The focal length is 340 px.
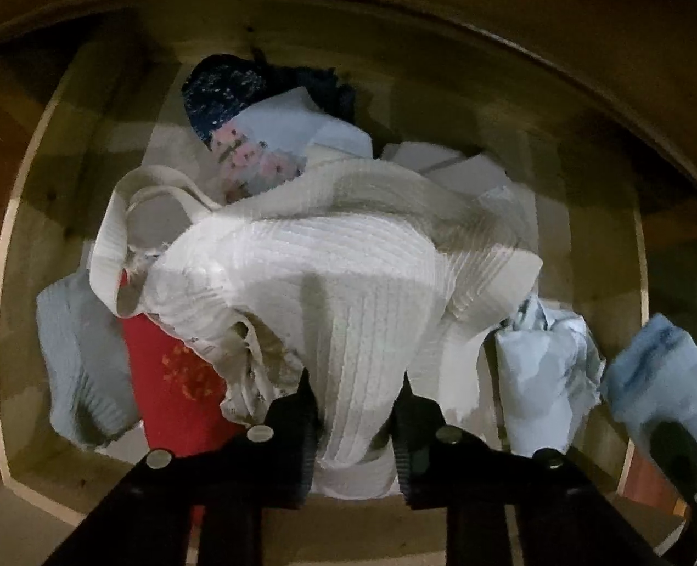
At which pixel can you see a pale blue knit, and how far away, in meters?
[79,367], 0.125 meters

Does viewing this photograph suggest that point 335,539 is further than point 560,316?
No

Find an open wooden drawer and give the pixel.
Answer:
(2,284)

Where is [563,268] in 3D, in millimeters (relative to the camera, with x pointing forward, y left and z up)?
(230, -172, 11)

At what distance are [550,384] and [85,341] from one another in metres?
0.26

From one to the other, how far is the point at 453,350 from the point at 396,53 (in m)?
0.19

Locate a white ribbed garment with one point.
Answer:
(336, 274)

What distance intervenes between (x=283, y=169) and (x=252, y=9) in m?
0.11

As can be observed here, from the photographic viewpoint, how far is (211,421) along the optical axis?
0.12 m

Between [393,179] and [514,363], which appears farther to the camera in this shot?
[514,363]

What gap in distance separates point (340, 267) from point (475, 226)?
59 mm

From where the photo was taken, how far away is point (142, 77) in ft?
0.58

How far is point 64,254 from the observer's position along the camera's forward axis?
13.9cm

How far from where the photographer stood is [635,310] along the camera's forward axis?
0.16 metres

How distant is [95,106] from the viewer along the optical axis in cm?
13.7

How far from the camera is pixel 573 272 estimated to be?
0.22 meters

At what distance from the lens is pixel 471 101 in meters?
0.23

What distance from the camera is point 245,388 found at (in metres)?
0.13

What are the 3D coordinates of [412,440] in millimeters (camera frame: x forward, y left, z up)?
(78, -16, -40)

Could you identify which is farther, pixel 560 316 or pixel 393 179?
pixel 560 316
